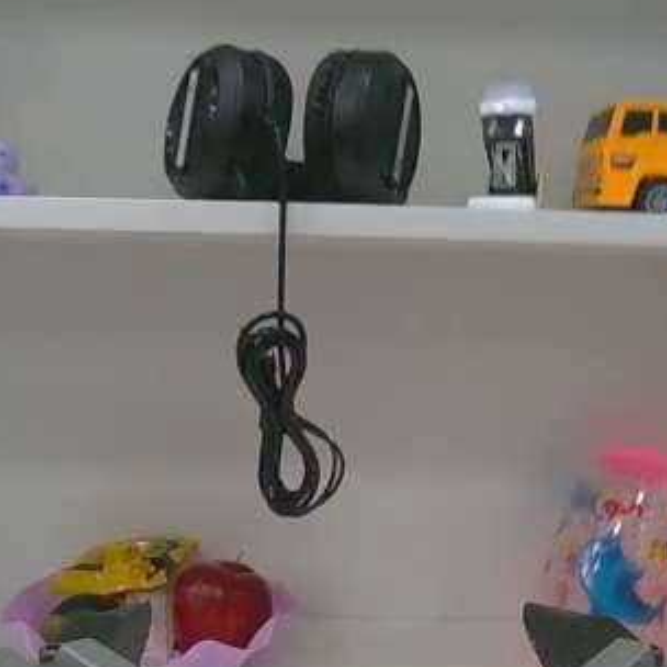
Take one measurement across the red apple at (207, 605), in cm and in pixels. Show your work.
Physical span: about 7.4 cm
Endpoints: (171, 608), (269, 601)
Apparent span = sqrt((269 - 171)^2 + (608 - 601)^2) = 98 px
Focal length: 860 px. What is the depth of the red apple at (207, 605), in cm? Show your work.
Depth = focal length * physical span / apparent span = 860 * 7.4 / 98 = 64.9 cm
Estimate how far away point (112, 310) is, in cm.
73.0
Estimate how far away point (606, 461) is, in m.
0.730
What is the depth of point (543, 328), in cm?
73.9
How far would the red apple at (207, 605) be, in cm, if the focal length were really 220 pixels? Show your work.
Depth = focal length * physical span / apparent span = 220 * 7.4 / 98 = 16.6 cm
